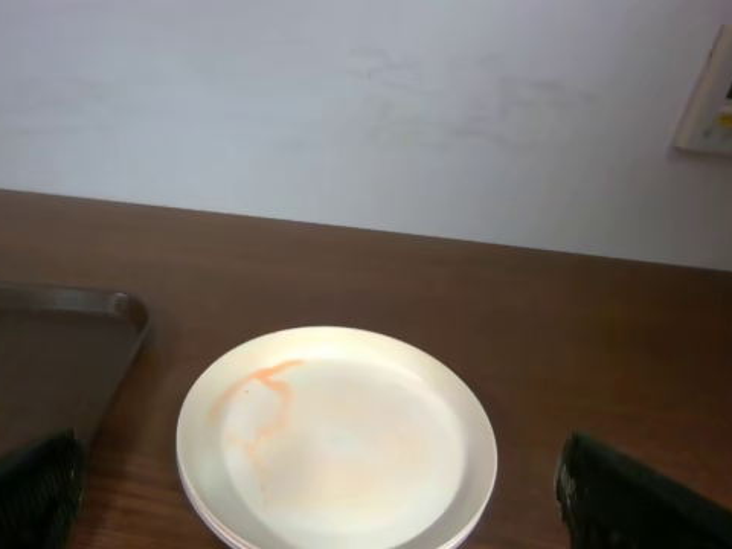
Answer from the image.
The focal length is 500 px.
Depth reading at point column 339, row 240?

0.592 m

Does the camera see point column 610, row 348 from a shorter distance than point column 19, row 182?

Yes

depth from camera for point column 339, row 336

0.377 m

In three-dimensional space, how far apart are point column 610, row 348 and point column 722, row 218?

0.276 m

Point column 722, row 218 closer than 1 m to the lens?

Yes

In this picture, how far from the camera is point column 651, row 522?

0.073 m

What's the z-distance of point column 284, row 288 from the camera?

0.478 m

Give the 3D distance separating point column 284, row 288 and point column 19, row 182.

0.422 m

